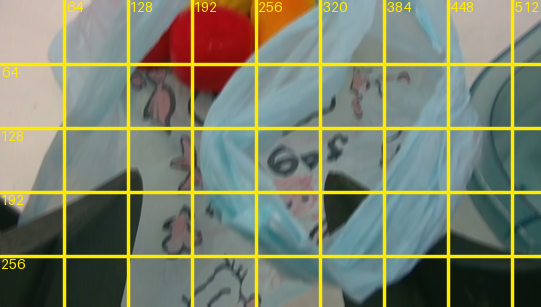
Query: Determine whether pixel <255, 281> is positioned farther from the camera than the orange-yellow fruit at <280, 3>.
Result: no
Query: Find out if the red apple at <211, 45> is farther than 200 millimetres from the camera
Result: yes
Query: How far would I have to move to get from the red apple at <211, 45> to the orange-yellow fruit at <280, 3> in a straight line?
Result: ~79 millimetres
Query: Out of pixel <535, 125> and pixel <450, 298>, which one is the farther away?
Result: I'd go with pixel <535, 125>.
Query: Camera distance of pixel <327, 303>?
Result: Estimated at 282 millimetres.
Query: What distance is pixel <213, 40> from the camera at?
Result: 321 millimetres.
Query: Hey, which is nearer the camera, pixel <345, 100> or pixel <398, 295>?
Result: Pixel <398, 295>, I think.
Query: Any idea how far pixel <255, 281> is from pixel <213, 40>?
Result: Around 190 millimetres, point to point.
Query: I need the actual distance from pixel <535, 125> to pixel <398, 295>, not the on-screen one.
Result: roughly 278 millimetres
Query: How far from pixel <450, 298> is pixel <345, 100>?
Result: Just about 260 millimetres.
